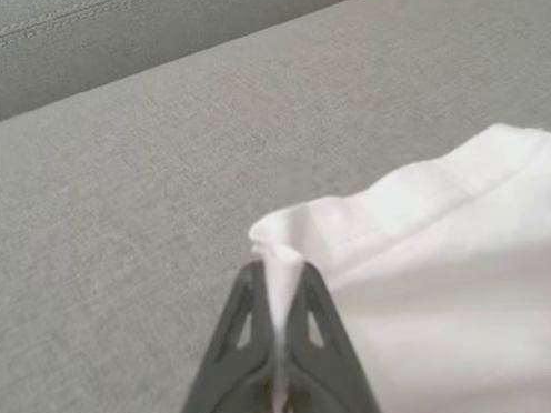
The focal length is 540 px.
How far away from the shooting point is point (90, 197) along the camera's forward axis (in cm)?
22.9

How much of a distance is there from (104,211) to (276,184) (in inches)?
2.81

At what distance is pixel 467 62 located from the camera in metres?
0.295

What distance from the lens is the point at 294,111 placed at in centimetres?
26.8

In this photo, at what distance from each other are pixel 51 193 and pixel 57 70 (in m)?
0.202

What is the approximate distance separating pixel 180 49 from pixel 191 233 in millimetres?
275

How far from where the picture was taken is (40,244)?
21.1cm

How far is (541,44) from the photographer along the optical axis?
308 mm

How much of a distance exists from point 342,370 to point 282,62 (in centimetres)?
24.8

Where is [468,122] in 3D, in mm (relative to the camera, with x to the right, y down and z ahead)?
(91, -40, 258)

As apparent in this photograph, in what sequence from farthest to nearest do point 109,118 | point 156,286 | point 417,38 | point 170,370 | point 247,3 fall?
point 247,3 → point 417,38 → point 109,118 → point 156,286 → point 170,370

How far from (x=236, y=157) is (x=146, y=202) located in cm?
4.5

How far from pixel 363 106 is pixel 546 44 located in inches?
4.85

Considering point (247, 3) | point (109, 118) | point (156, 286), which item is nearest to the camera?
point (156, 286)

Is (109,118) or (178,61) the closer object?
(109,118)

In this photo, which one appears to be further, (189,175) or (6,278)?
(189,175)

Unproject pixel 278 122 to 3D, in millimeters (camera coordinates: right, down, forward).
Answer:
(1, -40, 261)

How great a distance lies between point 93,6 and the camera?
40.5cm

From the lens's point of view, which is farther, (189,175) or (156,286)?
(189,175)

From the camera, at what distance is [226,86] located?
28.9 centimetres

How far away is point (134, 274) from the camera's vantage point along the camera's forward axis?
0.657ft

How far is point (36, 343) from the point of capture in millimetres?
182

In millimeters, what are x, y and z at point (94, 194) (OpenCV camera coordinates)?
(-76, -5, 230)
